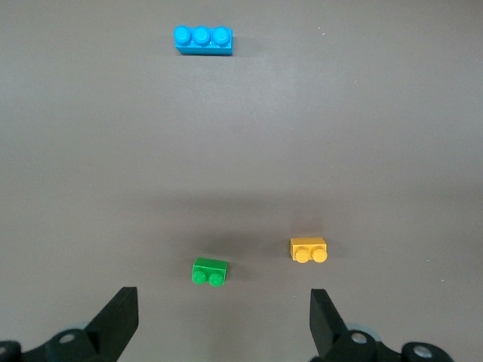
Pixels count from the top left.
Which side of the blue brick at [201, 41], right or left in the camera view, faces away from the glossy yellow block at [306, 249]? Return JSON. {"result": "left"}
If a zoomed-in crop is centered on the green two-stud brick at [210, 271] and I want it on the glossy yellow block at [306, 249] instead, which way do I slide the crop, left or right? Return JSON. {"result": "right"}
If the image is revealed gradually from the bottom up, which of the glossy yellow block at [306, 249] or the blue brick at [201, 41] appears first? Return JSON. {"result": "the glossy yellow block"}
